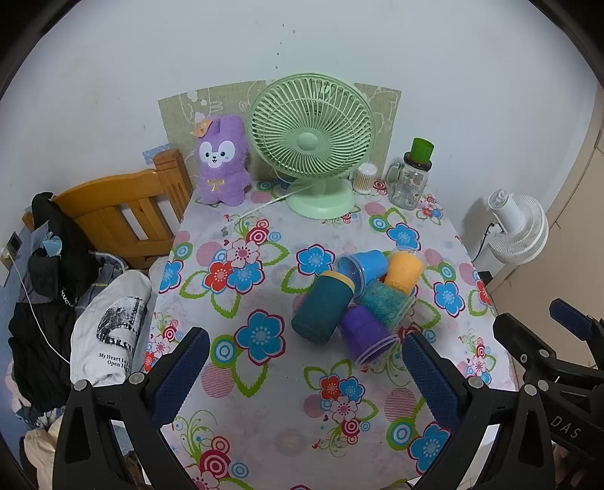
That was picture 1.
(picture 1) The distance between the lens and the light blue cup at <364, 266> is 14.7 in.
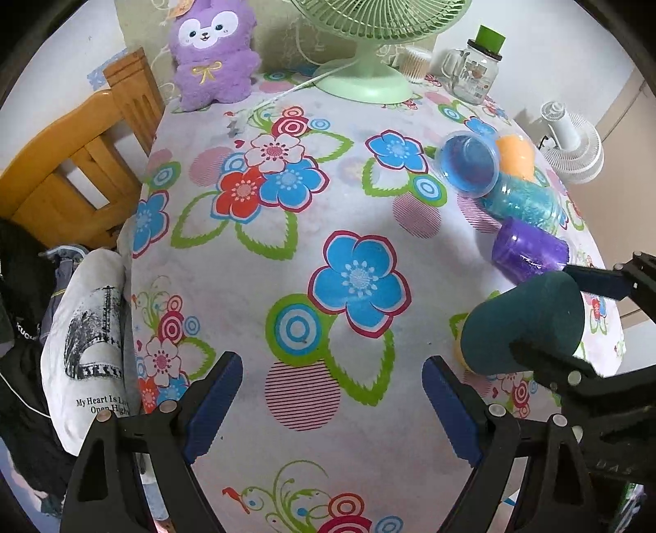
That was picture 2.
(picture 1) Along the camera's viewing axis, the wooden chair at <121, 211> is 23.9 in out.
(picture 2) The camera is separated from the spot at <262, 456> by 6.3 in.
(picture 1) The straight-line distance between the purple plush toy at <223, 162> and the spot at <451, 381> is 21.5 in.
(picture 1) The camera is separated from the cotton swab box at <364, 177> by 21.9 in.
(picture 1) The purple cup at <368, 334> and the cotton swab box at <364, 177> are 16.0 in apart.
